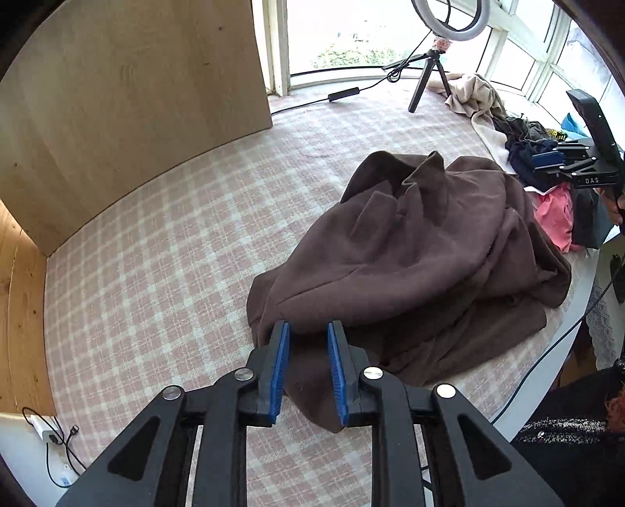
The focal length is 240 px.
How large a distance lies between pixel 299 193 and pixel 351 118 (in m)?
0.198

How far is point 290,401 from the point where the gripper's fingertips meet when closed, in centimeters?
11.1

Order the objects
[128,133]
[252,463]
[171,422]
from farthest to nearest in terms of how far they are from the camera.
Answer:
[128,133] > [252,463] > [171,422]

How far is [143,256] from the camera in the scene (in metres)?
0.250

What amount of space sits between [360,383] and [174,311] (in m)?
0.220

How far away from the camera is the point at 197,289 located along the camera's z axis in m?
0.234

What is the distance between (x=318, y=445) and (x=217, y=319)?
156 millimetres

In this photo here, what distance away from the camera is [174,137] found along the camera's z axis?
286mm

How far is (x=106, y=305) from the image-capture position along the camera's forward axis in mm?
223

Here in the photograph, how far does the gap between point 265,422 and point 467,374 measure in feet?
0.799

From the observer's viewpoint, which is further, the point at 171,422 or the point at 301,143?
the point at 301,143

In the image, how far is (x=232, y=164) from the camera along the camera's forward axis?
1.010ft

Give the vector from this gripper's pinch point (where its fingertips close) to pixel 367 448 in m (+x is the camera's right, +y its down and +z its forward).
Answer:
(0.054, 0.139, 0.038)

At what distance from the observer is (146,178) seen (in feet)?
1.010

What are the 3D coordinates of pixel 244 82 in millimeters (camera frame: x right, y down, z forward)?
(-94, -261, 269)

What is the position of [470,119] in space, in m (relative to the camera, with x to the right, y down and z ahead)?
(0.389, -0.343, 0.405)

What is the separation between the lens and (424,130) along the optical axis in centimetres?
35.5

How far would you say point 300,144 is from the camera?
0.323 m

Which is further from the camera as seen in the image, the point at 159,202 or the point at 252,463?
the point at 159,202

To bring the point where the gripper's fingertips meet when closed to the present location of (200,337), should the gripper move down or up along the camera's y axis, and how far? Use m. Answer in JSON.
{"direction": "down", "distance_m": 0.041}

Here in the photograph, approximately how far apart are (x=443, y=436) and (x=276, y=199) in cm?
27.6

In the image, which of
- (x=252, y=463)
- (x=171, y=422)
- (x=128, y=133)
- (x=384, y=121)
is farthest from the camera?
(x=384, y=121)

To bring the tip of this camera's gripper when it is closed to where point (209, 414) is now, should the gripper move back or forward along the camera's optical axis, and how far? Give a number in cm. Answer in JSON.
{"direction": "back", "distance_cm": 7.5}

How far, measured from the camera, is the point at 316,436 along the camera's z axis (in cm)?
17.5

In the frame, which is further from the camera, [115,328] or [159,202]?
[159,202]

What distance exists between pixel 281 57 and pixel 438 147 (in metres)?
0.330

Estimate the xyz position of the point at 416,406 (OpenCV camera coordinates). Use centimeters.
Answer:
(3.6, 4.9, 6.4)
